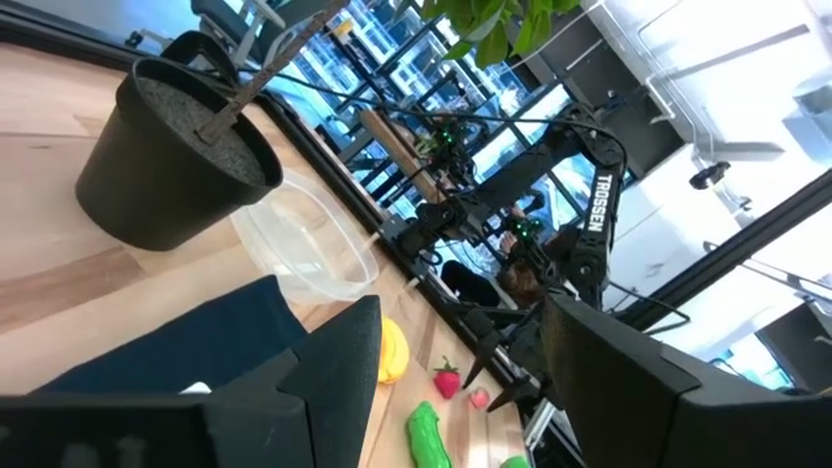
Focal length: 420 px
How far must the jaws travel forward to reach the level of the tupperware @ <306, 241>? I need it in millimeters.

About 398 millimeters

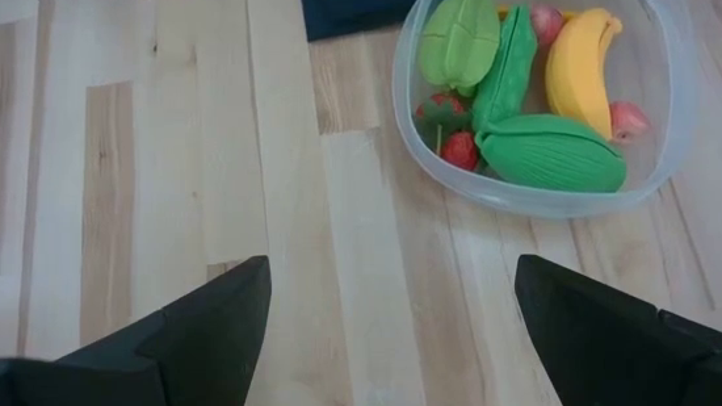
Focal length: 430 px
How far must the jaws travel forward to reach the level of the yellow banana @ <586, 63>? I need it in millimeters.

About 187 millimeters

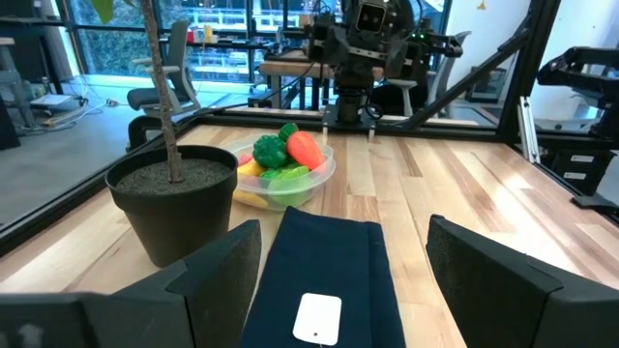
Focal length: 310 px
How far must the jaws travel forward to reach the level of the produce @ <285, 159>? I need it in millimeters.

About 337 millimeters

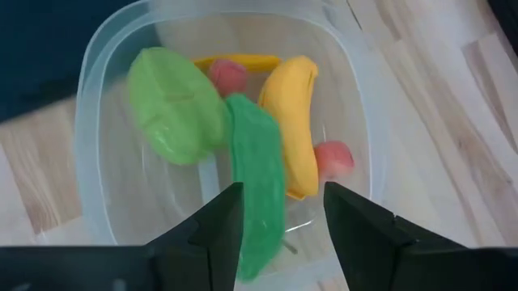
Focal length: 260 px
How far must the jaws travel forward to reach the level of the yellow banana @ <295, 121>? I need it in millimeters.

About 65 millimeters

